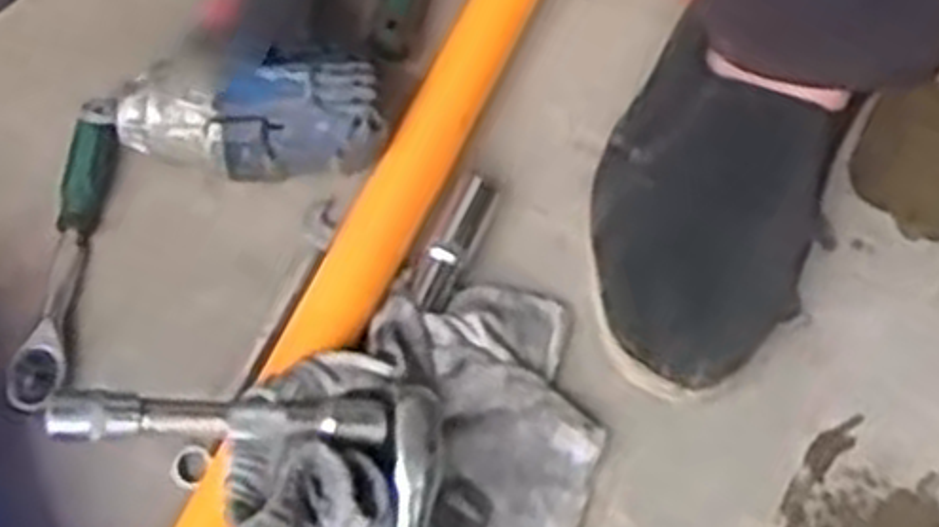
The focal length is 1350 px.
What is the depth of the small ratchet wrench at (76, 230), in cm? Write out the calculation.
Opposite edges: (114, 100), (28, 414)
Actual size across the line of sight ≈ 16.2 cm
Size in pixels = √((114 − 28)² + (414 − 100)²) = 326 px
Distance = focal length × actual size / size in pixels = 1350 × 16.2 / 326 = 67.1 cm
